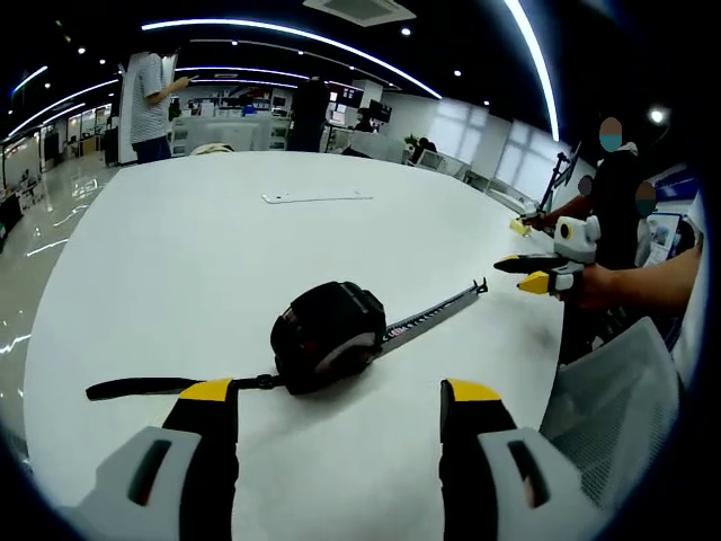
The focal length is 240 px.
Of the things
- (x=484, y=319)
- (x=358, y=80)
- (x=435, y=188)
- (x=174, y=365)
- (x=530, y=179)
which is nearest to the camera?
(x=174, y=365)

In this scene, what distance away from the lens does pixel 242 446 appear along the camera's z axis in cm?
12.4

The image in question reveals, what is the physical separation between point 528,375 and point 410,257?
0.900ft

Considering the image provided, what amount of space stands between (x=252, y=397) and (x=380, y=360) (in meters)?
0.12

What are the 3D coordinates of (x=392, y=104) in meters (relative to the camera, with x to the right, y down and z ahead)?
(1.291, -5.435, 6.078)

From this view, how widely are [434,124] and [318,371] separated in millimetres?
7273

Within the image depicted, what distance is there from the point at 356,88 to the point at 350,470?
407.2cm

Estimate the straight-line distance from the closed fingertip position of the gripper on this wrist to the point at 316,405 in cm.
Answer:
7.8

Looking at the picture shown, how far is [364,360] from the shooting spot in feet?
0.62

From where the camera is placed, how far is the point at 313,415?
0.530ft

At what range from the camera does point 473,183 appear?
5019 mm

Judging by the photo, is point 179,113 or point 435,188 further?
point 179,113

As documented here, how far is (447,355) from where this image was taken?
24.2 centimetres

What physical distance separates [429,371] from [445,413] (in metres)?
0.15

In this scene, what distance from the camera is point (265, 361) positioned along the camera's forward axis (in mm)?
189

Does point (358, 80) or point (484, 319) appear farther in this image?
point (358, 80)

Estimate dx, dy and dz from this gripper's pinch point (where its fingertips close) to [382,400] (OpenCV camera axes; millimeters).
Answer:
(23, 51, 70)

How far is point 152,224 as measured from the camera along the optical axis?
298 millimetres

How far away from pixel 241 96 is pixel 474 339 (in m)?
7.16

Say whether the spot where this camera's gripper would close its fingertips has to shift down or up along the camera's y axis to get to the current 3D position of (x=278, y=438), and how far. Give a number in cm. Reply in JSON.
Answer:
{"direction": "down", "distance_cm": 6.2}

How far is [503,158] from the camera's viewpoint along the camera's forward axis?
455.9 cm

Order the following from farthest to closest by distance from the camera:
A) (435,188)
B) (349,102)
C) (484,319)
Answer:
1. (349,102)
2. (435,188)
3. (484,319)

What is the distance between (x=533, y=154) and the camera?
3.93 metres

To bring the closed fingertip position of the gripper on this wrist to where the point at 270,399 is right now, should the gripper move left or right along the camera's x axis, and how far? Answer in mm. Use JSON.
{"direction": "left", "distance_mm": 68}

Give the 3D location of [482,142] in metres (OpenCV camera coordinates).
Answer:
(3.379, -3.421, 4.768)

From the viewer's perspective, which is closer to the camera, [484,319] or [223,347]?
[223,347]

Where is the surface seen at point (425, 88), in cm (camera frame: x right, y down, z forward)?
(204.0, -519.2, 488.0)
